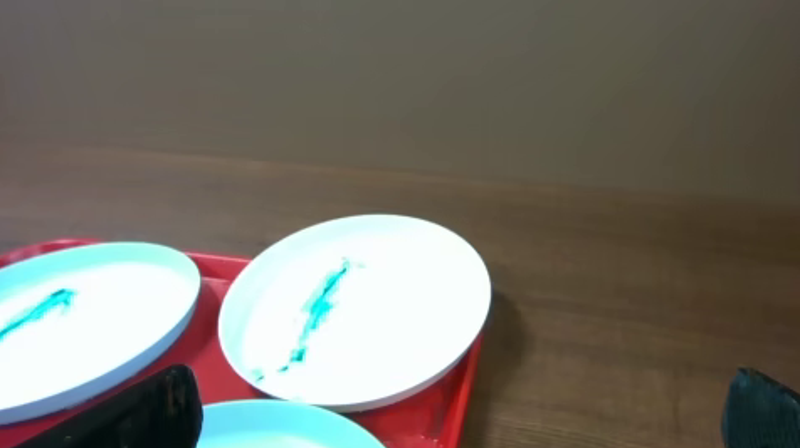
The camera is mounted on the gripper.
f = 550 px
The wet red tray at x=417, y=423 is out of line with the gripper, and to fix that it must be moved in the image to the right.
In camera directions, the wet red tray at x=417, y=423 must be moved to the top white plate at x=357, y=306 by 0.050 m to the left, 0.050 m up and 0.082 m forward.
